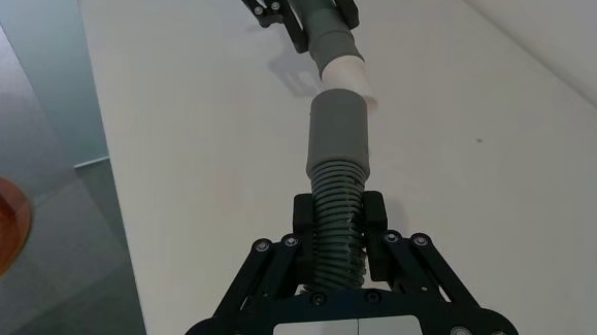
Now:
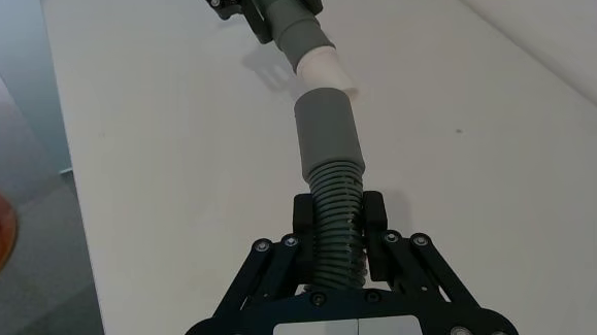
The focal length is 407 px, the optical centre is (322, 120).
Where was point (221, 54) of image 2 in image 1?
[249, 56]
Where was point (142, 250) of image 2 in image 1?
[176, 241]
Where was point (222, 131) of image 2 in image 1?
[250, 131]
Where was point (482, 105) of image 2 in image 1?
[500, 116]
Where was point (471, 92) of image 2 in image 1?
[490, 102]
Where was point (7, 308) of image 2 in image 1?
[19, 298]
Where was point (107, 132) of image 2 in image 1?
[142, 127]
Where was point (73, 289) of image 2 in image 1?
[84, 282]
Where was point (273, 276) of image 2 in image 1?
on the gripper
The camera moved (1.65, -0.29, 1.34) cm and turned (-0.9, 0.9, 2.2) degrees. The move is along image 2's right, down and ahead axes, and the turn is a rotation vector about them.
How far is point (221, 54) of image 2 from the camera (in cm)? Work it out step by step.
Match in image 1: (249, 56)
Lens distortion: small
Without the rotation = (249, 56) rotated by (0.9, -0.9, -2.2) degrees = (240, 52)
Disparity in x = 240 − 221 = 19 px
Pixels from centre = 240 − 322 = -82 px
Depth = (focal length × move right − pixels from centre × move ahead) / disparity = (407 × 1.65 − (-82) × 1.34) / 19 = (671.55 − (-109.88)) / 19 = 781.43 / 19 = 41.1 cm
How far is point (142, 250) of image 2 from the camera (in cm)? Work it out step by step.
Match in image 1: (176, 241)
Lens distortion: small
Without the rotation = (176, 241) rotated by (0.9, -0.9, -2.2) degrees = (174, 240)
Disparity in x = 174 − 142 = 32 px
Pixels from centre = 174 − 322 = -148 px
Depth = (focal length × move right − pixels from centre × move ahead) / disparity = (407 × 1.65 − (-148) × 1.34) / 32 = (671.55 − (-198.32)) / 32 = 869.87 / 32 = 27.2 cm
